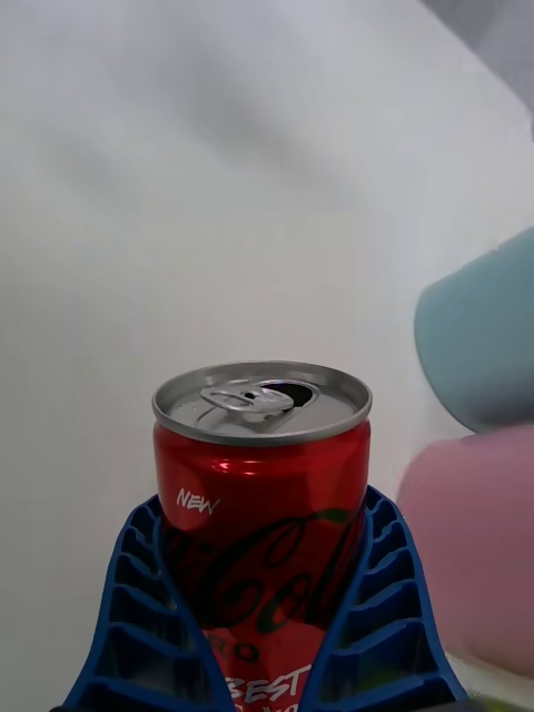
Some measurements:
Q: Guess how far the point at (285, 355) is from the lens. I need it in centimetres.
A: Somewhere near 29.8 centimetres.
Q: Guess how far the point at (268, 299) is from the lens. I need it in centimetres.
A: Somewhere near 30.6 centimetres.
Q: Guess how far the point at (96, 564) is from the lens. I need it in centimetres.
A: Somewhere near 20.4 centimetres.
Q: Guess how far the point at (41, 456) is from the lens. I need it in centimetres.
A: Somewhere near 20.7 centimetres.
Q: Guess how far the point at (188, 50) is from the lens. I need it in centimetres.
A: Somewhere near 34.5 centimetres.
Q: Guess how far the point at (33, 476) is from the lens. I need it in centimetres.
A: Somewhere near 20.3 centimetres.
